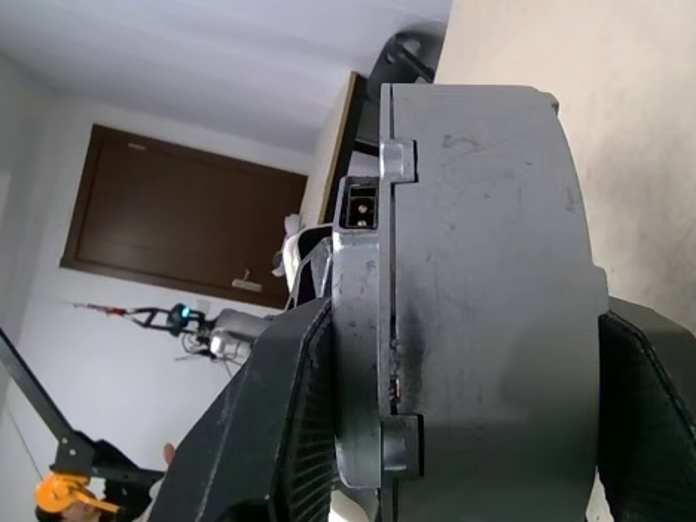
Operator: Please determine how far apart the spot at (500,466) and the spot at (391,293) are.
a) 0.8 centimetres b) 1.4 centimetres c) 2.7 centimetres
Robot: c)
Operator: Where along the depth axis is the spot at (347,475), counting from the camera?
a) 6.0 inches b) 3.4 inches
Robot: b)
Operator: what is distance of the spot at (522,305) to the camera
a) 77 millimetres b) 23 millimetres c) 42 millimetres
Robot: a)
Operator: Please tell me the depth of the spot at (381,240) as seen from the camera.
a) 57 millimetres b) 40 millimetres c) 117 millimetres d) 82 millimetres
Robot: d)
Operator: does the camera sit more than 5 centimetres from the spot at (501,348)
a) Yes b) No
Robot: a)
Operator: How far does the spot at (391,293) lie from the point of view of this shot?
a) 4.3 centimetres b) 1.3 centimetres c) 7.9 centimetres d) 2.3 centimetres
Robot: c)
